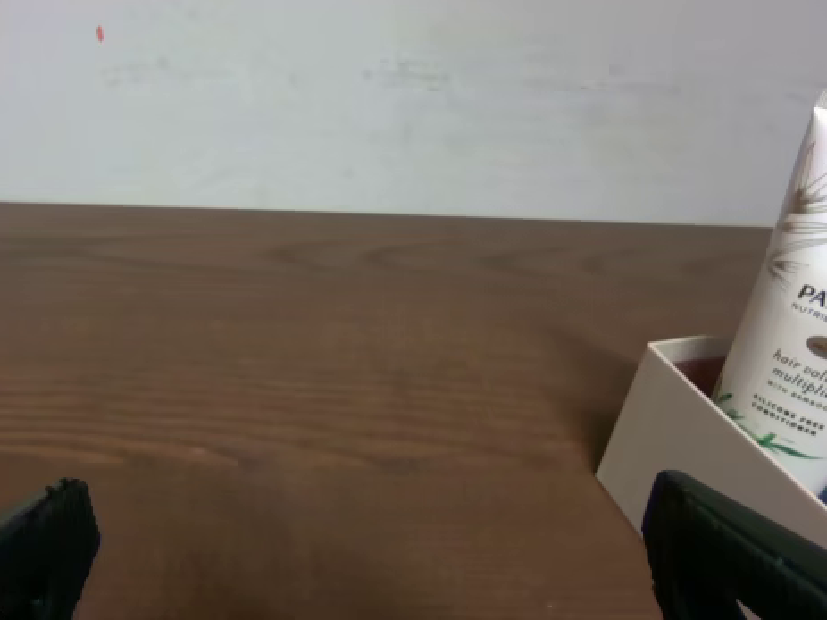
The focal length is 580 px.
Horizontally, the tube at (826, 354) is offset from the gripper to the right.
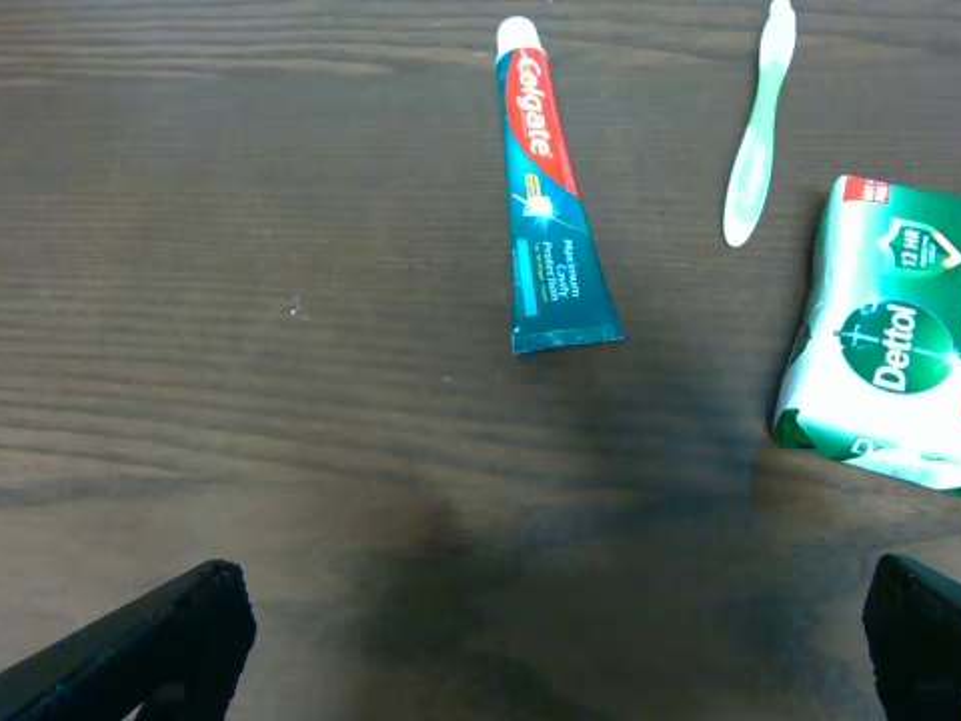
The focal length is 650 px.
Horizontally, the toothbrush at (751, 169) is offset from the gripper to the right.
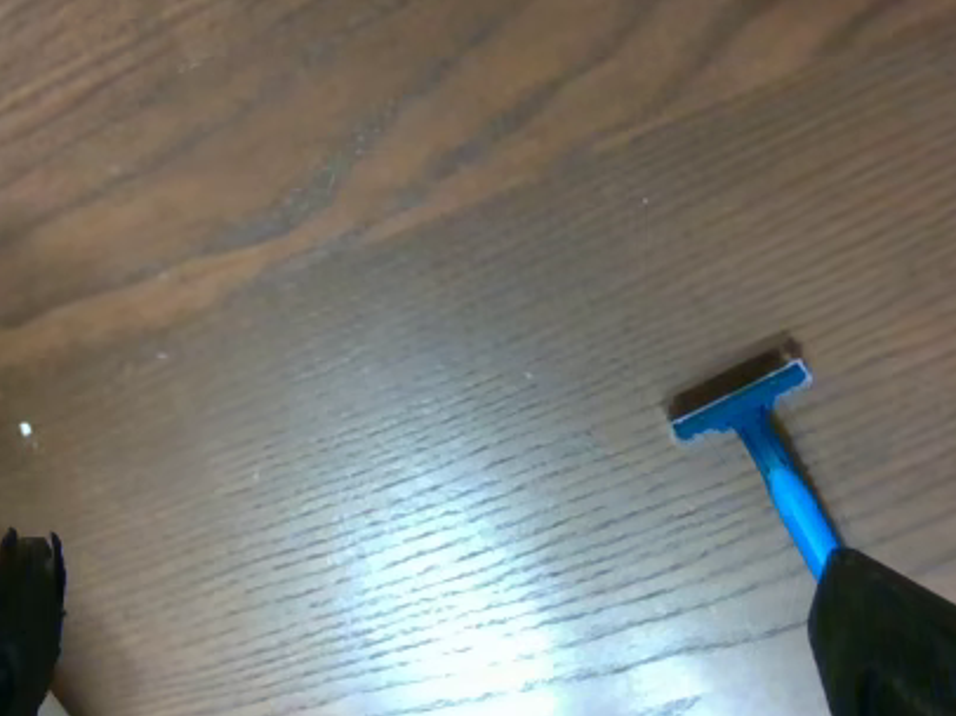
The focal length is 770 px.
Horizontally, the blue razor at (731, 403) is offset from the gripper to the right.
